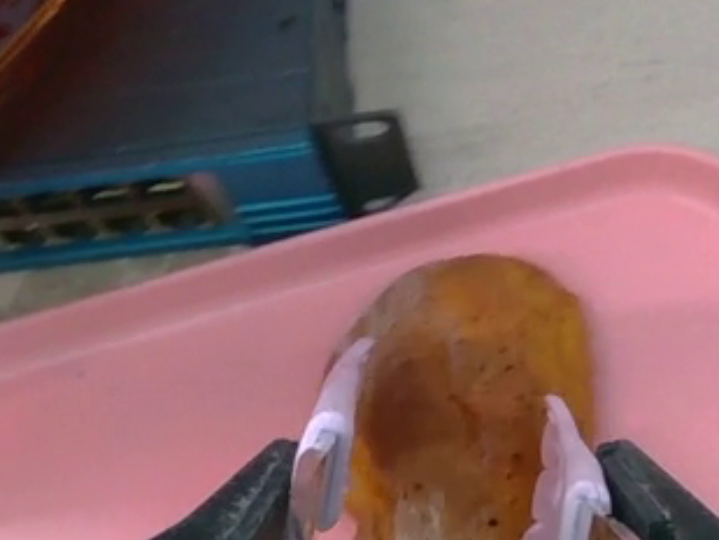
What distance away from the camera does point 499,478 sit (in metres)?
0.181

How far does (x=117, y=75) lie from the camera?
0.249m

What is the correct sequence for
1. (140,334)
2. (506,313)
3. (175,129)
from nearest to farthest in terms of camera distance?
1. (506,313)
2. (175,129)
3. (140,334)

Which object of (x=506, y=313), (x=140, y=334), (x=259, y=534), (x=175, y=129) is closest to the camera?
(x=259, y=534)

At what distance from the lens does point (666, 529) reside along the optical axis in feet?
0.342

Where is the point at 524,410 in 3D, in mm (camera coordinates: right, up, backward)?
(32, -27, -190)

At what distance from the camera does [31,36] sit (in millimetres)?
202

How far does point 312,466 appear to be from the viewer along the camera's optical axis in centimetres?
13.9

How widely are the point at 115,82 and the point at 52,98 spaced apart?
16mm

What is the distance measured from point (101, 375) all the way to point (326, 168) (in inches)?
3.05

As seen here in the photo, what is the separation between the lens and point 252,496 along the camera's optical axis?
11.8cm

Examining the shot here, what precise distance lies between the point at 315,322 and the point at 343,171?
0.123 feet

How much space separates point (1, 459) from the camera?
25.3cm

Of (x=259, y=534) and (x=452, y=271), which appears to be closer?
(x=259, y=534)

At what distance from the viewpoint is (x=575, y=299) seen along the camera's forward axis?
228 millimetres

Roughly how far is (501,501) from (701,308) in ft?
0.268

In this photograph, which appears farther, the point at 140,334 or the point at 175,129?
the point at 140,334

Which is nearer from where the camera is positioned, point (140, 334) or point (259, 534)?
point (259, 534)

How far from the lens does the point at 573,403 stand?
0.207m

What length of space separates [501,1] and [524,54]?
0.020m

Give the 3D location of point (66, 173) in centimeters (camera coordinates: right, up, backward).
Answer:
(-6.6, 2.1, -24.0)

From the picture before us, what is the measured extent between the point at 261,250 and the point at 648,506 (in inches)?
6.08

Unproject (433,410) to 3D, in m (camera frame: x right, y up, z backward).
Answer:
(0.014, -0.027, -0.190)
